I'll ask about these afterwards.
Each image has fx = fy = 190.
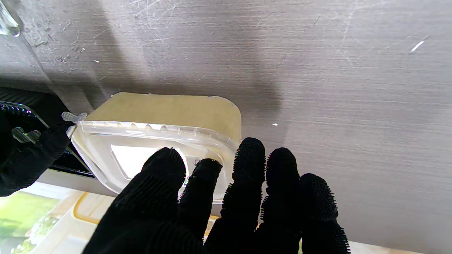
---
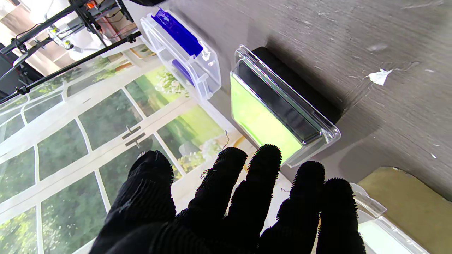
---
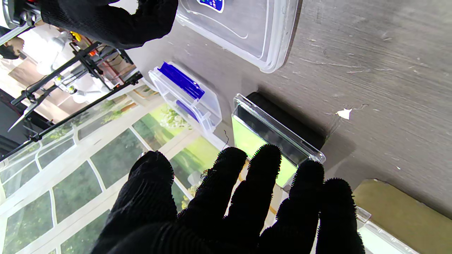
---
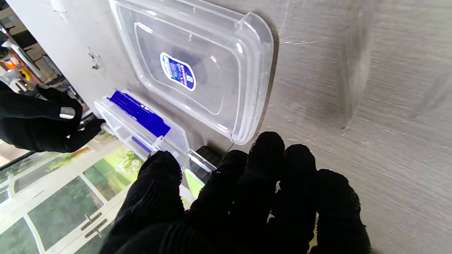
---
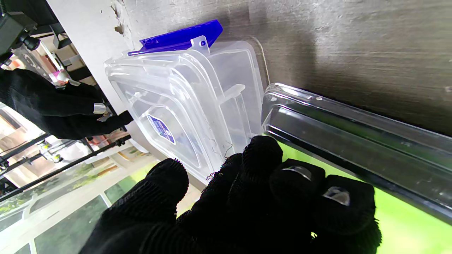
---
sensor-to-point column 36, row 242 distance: 54 centimetres.
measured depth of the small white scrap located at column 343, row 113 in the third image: 21 centimetres.
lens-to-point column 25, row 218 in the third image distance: 67 centimetres.
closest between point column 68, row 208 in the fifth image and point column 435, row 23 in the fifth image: Point column 435, row 23 in the fifth image.
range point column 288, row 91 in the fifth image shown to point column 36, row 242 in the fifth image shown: 78 centimetres.
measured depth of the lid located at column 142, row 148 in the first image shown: 17 centimetres.
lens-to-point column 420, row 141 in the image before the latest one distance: 12 centimetres.
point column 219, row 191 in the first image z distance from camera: 18 centimetres.
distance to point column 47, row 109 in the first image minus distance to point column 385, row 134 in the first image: 5 centimetres.
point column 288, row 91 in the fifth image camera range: 12 centimetres.
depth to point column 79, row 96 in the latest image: 24 centimetres.
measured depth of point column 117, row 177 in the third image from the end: 69 centimetres.
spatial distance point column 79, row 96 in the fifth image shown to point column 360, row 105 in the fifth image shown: 30 centimetres.
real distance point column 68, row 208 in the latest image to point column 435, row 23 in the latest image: 87 centimetres.
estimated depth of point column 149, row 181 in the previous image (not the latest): 9 centimetres.
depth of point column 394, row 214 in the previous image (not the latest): 17 centimetres.
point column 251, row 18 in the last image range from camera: 15 centimetres.
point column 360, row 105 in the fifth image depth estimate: 13 centimetres.
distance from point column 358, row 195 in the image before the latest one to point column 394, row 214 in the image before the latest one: 3 centimetres.
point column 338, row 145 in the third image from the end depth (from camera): 25 centimetres.
